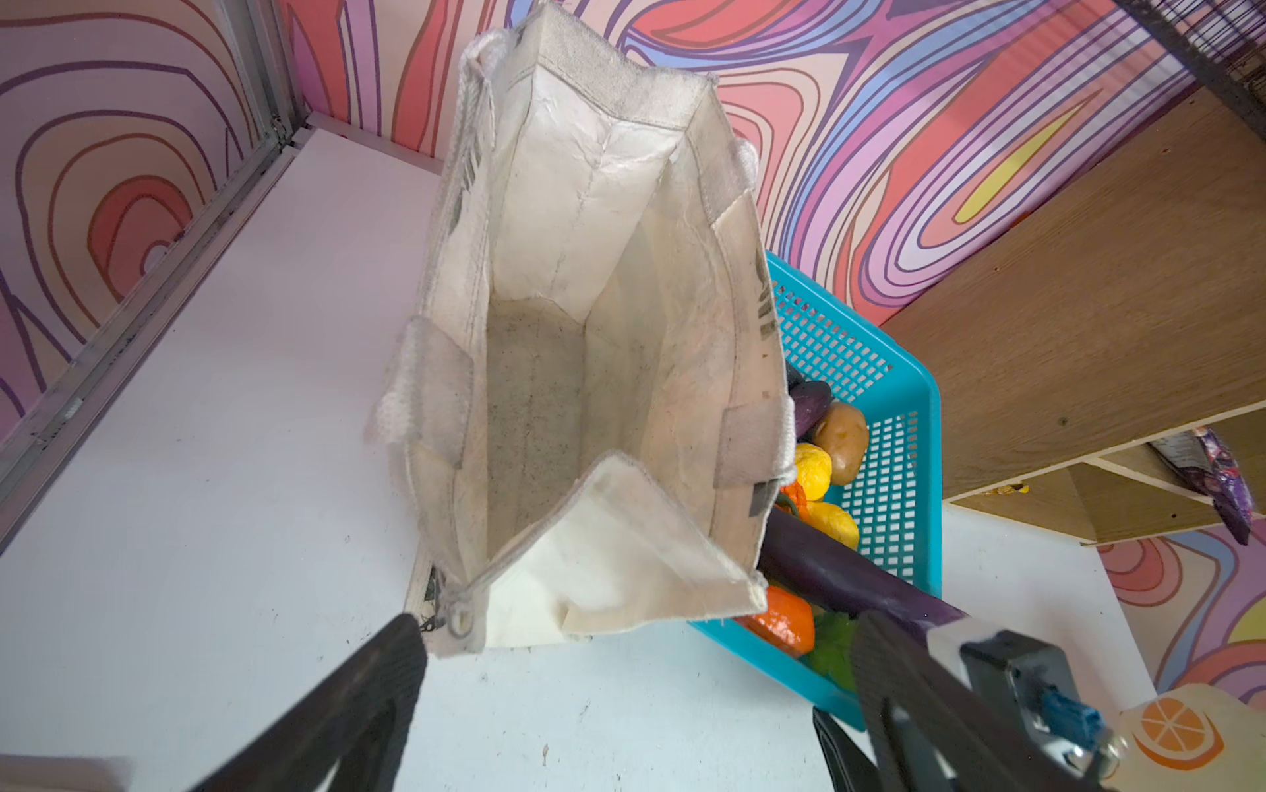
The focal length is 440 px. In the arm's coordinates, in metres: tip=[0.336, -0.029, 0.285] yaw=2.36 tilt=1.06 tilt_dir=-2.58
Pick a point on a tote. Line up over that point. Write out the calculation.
Tote: pixel (569, 344)
Where the gripper would land: (481, 670)
Gap right in the picture ≈ 0.038 m
Gap up in the picture ≈ 0.264 m
Picture right, in the arm's axes = (cos(yaw), sin(yaw)) = (cos(2.36), sin(2.36)) = (-0.710, 0.704)
Picture up, in the arm's axes = (-sin(yaw), cos(yaw)) = (-0.704, -0.710)
Move = gap right · picture right + gap up · picture up = 0.038 · (-0.710, 0.704) + 0.264 · (-0.704, -0.710) = (-0.213, -0.161) m
New position = tip + move = (0.336, -0.029) + (-0.213, -0.161) = (0.123, -0.190) m
Distance to move = √((-0.213)² + (-0.161)²) = 0.267 m
Lined up already (within 0.02 m)? 0.267 ≥ 0.02, so no
